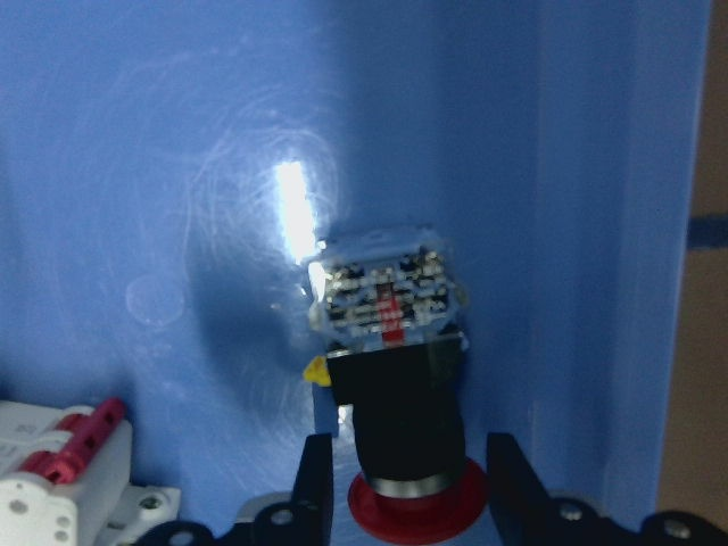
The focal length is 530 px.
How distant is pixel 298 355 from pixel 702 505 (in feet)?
0.479

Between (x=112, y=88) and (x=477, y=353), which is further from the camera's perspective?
(x=477, y=353)

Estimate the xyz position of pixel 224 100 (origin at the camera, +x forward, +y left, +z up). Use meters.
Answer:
(0.132, 0.036, 0.044)

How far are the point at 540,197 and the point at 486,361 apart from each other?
50mm

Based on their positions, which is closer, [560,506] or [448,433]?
[560,506]

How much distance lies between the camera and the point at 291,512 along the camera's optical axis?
0.113 metres

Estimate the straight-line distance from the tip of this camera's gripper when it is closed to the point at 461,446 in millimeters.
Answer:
31

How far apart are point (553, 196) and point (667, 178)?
0.095ft

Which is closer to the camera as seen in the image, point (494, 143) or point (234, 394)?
point (494, 143)

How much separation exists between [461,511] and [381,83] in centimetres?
11.0

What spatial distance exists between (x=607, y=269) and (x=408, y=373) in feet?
0.175

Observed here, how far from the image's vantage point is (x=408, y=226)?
142mm

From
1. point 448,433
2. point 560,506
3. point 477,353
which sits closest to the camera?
point 560,506

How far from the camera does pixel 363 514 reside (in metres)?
0.140

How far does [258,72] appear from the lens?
0.130 metres

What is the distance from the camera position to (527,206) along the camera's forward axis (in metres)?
0.141

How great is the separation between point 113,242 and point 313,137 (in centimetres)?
6.1

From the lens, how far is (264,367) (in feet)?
0.509

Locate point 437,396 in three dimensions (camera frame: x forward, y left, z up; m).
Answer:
(0.130, -0.017, -0.030)

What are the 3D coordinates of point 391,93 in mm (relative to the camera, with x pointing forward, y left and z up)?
(133, -6, 46)

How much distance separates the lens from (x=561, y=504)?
0.367 feet

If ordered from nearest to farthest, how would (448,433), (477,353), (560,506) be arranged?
(560,506)
(448,433)
(477,353)

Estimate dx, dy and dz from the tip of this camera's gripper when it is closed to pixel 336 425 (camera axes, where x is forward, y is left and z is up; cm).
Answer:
(0.2, 2.2, 1.1)

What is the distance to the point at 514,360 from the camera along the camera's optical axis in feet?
0.508

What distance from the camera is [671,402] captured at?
0.164 m

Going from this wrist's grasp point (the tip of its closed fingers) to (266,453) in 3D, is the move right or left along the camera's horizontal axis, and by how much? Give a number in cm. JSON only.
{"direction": "left", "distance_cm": 4.4}
